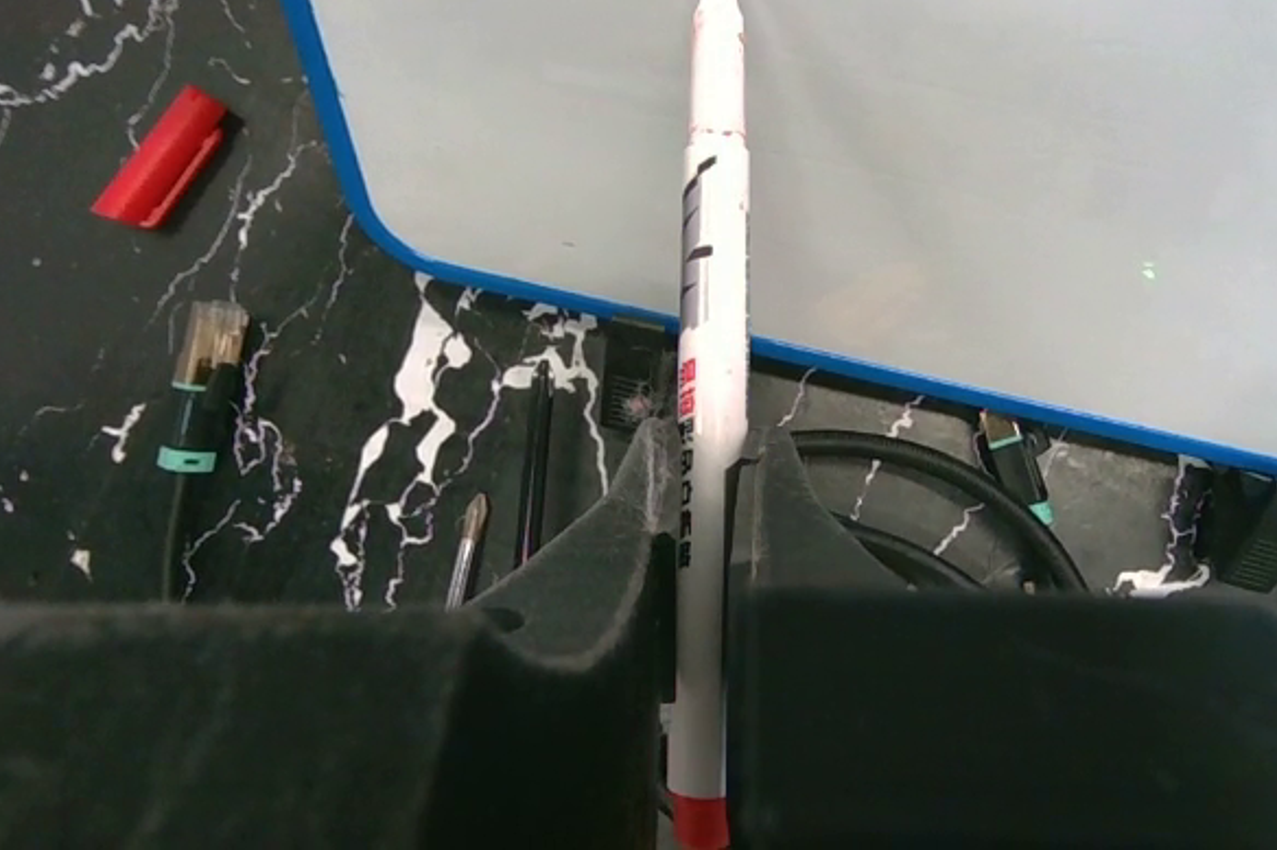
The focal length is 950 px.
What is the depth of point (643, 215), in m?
0.203
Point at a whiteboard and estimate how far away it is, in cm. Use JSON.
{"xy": [1223, 73], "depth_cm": 14.9}
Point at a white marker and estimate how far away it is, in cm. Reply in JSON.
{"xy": [713, 204], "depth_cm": 13.6}
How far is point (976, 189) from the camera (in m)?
0.177
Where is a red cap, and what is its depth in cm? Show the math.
Pixel: (147, 184)
Endpoints: (120, 221), (214, 101)
Size in the image = sqrt((214 - 120)^2 + (221 - 101)^2) = 152 px
Actual size ≈ 4.0 cm
Distance = focal length * actual size / size in the image = 950 * 4.0 / 152 = 25.0 cm
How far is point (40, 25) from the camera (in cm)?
26.6
